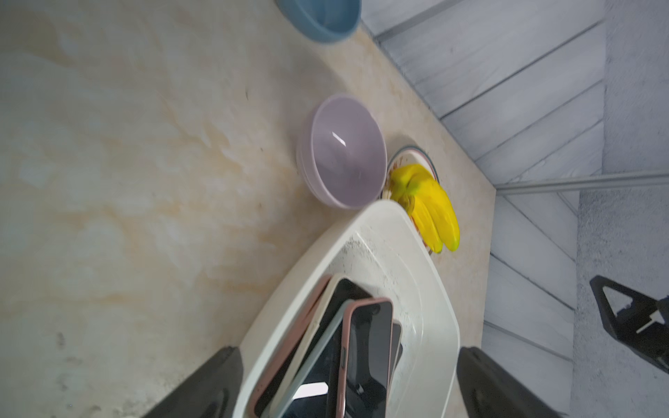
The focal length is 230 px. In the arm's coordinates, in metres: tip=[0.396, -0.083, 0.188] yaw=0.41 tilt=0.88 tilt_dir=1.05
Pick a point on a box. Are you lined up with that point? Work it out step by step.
Box: pixel (427, 318)
Spot straight below the gripper: (214, 278)
Error right in the image ≈ 0.377 m
Error up in the image ≈ -0.131 m
Image right, in the arm's axes = (cos(yaw), sin(yaw)) = (cos(0.41), sin(0.41)) = (0.917, 0.399)
Image up, in the arm's axes = (-sin(yaw), cos(yaw)) = (-0.399, 0.917)
Move = error right × image right + error up × image up = 0.377 × (0.917, 0.399) + (-0.131) × (-0.399, 0.917) = (0.398, 0.030) m
Target = tip + move = (0.396, -0.083) + (0.398, 0.030) = (0.794, -0.053) m
Distance to move = √(0.398² + 0.030²) = 0.399 m
Lined up (within 0.02 m)? 0.399 ≥ 0.02, so no
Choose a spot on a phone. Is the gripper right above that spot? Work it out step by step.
Phone: pixel (369, 347)
Spot straight below the gripper: (214, 278)
Error right in the image ≈ 0.147 m
Error up in the image ≈ -0.088 m
Image right, in the arm's axes = (cos(yaw), sin(yaw)) = (cos(0.41), sin(0.41)) = (0.917, 0.399)
Image up, in the arm's axes = (-sin(yaw), cos(yaw)) = (-0.399, 0.917)
Move = error right × image right + error up × image up = 0.147 × (0.917, 0.399) + (-0.088) × (-0.399, 0.917) = (0.170, -0.022) m
Target = tip + move = (0.396, -0.083) + (0.170, -0.022) = (0.566, -0.105) m
Distance to move = √(0.170² + (-0.022)²) = 0.171 m
Lined up (within 0.02 m)? 0.171 ≥ 0.02, so no
